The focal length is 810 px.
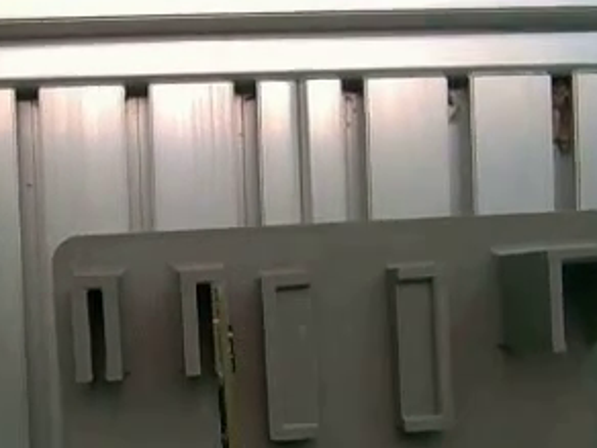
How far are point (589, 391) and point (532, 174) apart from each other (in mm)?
83

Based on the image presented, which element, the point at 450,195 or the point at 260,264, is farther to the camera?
the point at 450,195

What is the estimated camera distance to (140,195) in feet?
0.971

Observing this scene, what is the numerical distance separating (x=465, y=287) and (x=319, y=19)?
0.366 feet

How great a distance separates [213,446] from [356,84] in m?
0.143

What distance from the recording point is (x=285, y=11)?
30.6 cm

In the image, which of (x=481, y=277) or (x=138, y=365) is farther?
(x=481, y=277)

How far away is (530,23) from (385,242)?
0.102m

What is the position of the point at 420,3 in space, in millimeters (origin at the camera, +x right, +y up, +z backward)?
(44, 81, -315)

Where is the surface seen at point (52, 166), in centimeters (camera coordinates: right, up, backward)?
(-9.0, 2.1, -29.0)

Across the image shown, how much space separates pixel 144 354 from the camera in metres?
0.282

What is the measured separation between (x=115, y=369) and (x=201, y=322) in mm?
34

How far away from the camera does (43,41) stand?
0.293 metres

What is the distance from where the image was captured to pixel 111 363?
25.8 cm

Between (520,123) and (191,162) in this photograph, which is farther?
(520,123)

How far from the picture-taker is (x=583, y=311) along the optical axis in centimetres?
30.9

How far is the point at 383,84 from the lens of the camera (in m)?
0.312

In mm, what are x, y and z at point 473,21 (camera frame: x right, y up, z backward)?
(64, 75, -322)

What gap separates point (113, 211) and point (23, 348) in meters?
0.060

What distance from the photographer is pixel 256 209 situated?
0.302m

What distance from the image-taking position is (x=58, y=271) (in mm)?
280
